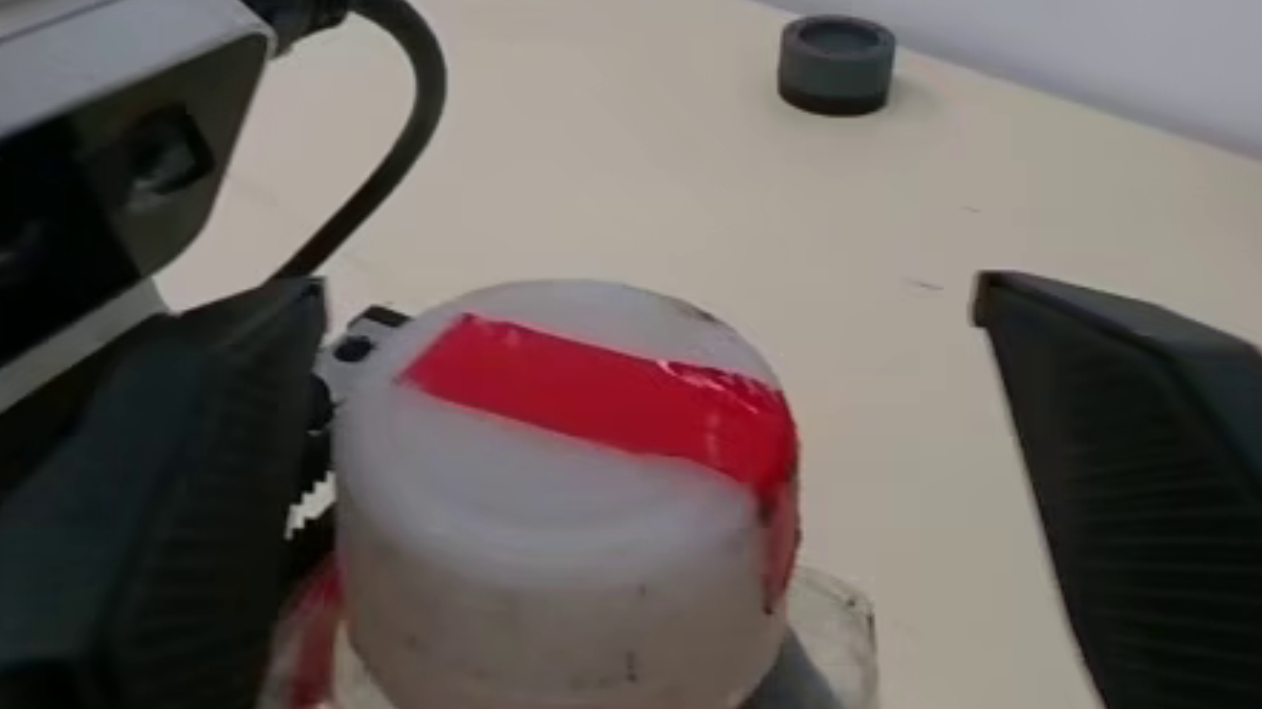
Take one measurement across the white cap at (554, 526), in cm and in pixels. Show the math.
Physical size ~ 3.6 cm
Edges: (339, 526), (795, 526)
Apparent size = 795 - 339 = 456 px
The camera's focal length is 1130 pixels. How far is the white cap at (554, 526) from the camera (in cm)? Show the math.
Distance = focal length * physical size / apparent size = 1130 * 3.6 / 456 = 8.9 cm
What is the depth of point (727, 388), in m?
0.091
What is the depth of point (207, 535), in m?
0.074
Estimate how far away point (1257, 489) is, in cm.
6.7
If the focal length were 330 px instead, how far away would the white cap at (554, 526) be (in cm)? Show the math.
Distance = focal length * physical size / apparent size = 330 * 3.6 / 456 = 2.6 cm
